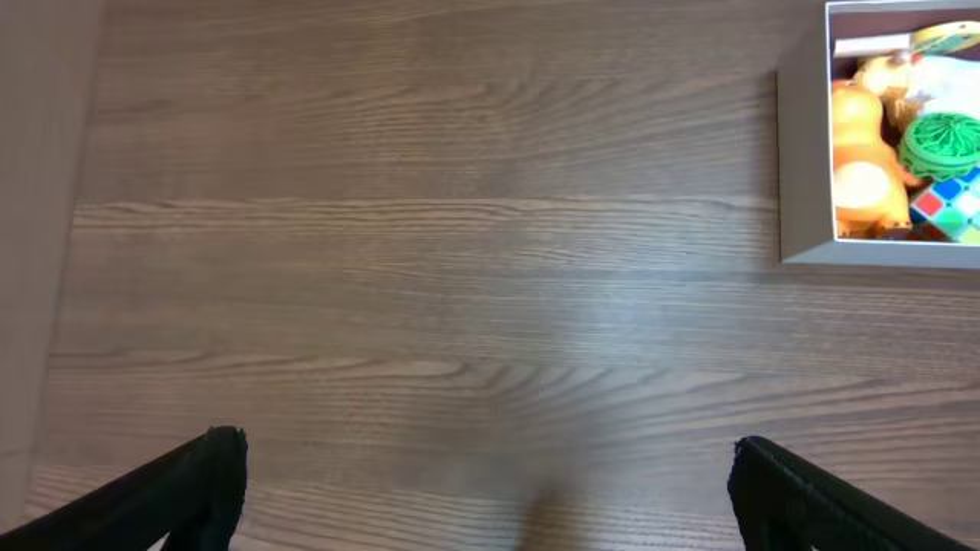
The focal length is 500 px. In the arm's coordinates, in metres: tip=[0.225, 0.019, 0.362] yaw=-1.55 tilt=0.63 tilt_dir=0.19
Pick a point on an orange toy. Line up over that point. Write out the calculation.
Orange toy: at (873, 178)
Going straight down, the gripper lands at: (538, 378)
Offset right in the picture: about 0.261 m
Offset up in the picture: about 0.158 m
Picture right, in the arm's axes = (cos(yaw), sin(yaw)) = (cos(-1.55), sin(-1.55)) = (0.021, -1.000)
Picture up, in the arm's axes = (-sin(yaw), cos(yaw)) = (1.000, 0.021)
Move = offset right * picture right + offset up * picture up = 0.261 * (0.021, -1.000) + 0.158 * (1.000, 0.021) = (0.163, -0.258) m
New position = tip + move = (0.225, 0.019) + (0.163, -0.258) = (0.388, -0.239) m
Length of the move = sqrt(0.163^2 + (-0.258)^2) = 0.305 m
Lined up before moving (within 0.02 m)? 0.305 >= 0.02, so no
